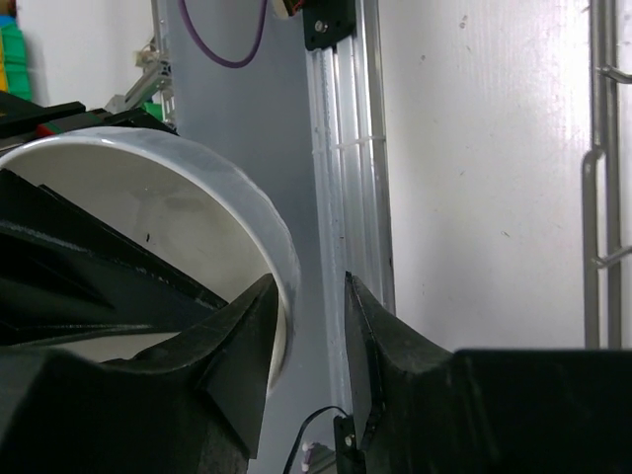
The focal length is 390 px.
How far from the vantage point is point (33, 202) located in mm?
112

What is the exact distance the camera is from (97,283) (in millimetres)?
125

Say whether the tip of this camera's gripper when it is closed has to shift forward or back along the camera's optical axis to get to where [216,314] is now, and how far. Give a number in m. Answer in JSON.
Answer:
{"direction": "back", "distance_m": 0.048}

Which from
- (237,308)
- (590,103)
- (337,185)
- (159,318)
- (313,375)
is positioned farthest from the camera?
(313,375)

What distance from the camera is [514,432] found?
0.03 m

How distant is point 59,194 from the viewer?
12.2cm

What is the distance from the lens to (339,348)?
0.44 meters

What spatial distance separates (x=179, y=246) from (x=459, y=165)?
0.777 feet

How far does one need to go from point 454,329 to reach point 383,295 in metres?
0.08

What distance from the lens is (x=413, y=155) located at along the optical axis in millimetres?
344

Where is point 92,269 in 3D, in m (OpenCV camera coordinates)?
(-0.073, 0.011, 0.121)

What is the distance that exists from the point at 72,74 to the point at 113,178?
7.256ft

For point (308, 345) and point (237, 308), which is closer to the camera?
point (237, 308)

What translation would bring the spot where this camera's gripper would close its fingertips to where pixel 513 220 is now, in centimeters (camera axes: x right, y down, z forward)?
(14.3, -2.9, 13.2)

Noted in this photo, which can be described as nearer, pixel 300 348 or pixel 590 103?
pixel 590 103

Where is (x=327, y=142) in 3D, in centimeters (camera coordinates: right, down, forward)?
(0.4, -10.0, 42.2)

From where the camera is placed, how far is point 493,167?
0.948 feet

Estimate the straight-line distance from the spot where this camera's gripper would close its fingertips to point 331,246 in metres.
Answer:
0.29

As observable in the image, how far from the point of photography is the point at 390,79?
0.35 meters

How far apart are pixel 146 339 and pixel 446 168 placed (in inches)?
10.36

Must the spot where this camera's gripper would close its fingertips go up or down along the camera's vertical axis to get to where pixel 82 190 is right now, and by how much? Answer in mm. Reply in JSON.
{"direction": "up", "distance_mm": 33}

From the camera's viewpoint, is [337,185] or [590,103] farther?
[337,185]

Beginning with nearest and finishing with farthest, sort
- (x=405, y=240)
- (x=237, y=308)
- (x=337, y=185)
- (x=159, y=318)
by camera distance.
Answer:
(x=237, y=308) < (x=159, y=318) < (x=405, y=240) < (x=337, y=185)

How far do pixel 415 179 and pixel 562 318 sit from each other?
157mm

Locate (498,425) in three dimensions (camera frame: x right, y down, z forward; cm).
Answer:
(1.4, 1.5, 3.0)

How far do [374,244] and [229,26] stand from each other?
0.41 meters

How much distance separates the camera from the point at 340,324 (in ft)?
1.43
